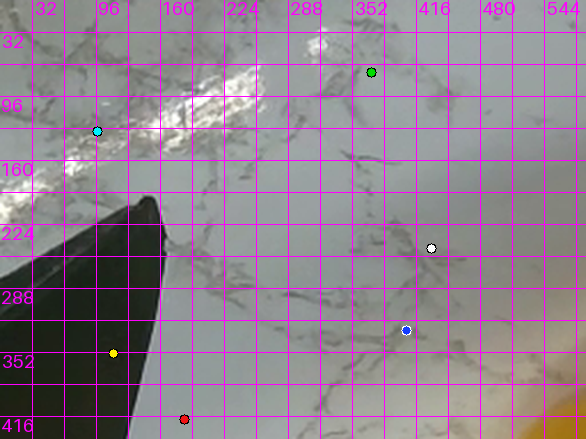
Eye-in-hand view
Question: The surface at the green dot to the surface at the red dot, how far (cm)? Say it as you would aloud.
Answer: twelve centimetres

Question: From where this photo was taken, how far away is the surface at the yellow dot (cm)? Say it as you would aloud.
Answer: thirteen centimetres

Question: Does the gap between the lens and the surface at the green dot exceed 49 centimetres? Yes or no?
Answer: no

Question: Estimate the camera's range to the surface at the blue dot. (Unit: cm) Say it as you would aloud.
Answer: twenty-seven centimetres

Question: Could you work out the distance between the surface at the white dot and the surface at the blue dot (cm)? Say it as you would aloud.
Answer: three centimetres

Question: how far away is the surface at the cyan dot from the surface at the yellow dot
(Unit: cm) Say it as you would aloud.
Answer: fourteen centimetres

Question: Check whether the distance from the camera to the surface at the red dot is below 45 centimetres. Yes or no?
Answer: yes

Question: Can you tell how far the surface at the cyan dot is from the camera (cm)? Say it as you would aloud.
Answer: twenty-six centimetres

